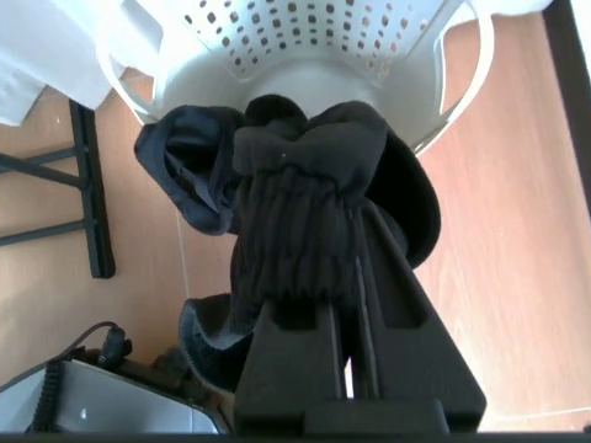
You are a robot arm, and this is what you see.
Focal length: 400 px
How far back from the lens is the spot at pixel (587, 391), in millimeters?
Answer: approx. 747 millimeters
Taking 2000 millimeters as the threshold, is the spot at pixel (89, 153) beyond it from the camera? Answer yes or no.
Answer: no
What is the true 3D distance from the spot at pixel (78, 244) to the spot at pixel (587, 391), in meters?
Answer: approx. 1.088 meters
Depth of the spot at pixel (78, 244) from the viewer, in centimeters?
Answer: approx. 88.6 centimeters
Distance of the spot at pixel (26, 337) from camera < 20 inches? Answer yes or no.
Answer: no
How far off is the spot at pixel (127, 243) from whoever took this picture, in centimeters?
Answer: approx. 87.6 centimeters
